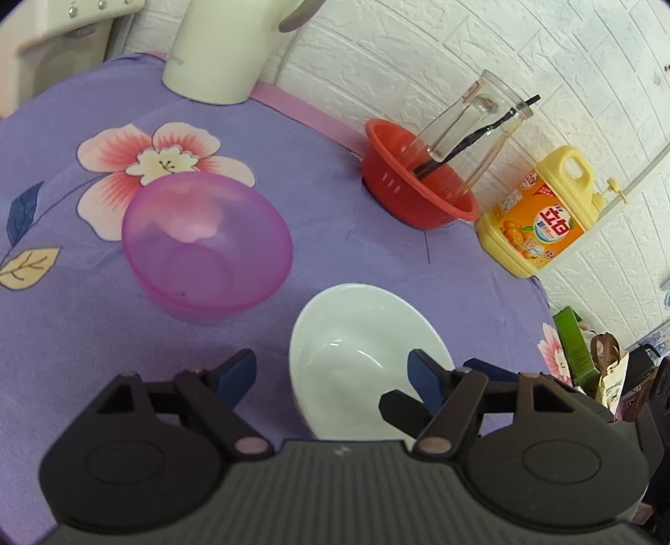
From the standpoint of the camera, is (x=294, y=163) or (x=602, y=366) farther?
(x=602, y=366)

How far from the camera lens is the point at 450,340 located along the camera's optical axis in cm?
29.2

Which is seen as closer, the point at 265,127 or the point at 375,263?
the point at 375,263

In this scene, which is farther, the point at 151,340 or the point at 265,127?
the point at 265,127

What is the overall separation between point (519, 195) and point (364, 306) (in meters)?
0.38

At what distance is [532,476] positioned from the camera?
0.04 metres

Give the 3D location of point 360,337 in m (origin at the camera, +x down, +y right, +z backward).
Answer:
(0.038, 0.009, -0.200)

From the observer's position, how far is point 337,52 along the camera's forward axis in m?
0.37

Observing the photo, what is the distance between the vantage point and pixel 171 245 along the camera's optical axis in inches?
7.32

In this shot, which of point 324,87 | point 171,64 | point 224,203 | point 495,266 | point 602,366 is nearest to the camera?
point 224,203

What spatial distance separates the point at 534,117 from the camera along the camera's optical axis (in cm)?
39.8

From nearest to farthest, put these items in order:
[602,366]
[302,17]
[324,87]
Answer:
[302,17], [324,87], [602,366]

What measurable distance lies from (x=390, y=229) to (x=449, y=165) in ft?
0.37

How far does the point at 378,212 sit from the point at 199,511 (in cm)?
34.7

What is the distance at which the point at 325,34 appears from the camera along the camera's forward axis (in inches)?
13.65

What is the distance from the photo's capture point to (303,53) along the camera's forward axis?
1.212ft

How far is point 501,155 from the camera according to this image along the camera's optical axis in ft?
1.51

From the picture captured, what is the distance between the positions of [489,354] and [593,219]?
1.065ft

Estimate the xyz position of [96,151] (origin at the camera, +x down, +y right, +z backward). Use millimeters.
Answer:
(-107, -209, -182)

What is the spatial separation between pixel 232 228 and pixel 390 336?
0.422ft

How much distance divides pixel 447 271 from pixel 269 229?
0.24 meters

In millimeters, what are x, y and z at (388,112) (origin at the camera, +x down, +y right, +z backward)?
(-258, 67, -434)

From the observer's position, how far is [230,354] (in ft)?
0.56
